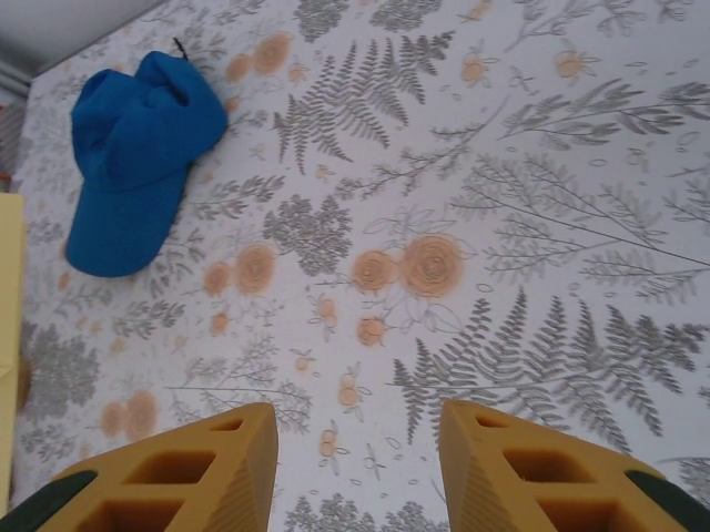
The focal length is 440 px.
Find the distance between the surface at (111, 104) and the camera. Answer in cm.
38.9
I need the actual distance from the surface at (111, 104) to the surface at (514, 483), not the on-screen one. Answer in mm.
443
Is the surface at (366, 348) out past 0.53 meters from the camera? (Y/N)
N
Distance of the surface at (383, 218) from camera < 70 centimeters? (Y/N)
Y
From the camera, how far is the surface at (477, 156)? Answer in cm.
26.8
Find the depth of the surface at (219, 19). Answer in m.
0.435
